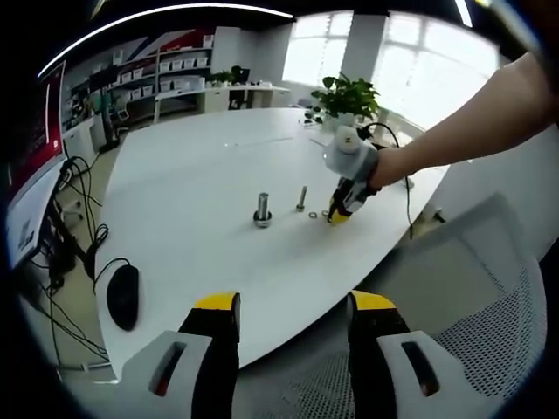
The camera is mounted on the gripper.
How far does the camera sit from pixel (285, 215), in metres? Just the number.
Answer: 0.390
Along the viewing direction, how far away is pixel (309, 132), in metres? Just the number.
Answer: 0.861
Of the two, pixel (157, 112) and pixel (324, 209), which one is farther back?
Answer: pixel (157, 112)
